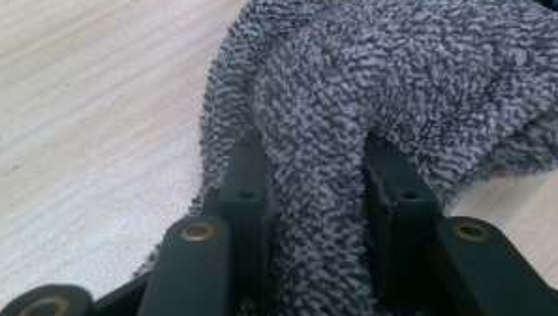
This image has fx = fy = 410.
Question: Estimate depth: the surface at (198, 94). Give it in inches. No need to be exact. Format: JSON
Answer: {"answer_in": 5}

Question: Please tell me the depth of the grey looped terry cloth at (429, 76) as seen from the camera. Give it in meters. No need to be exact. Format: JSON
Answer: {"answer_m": 0.08}

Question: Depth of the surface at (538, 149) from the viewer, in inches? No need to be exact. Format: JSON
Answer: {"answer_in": 3}

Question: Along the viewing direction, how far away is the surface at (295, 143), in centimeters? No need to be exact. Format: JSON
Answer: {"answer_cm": 8}

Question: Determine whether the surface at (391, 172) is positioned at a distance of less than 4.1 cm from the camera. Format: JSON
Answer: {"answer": false}

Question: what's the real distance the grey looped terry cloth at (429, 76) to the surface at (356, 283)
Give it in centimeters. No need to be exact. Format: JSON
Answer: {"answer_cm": 4}

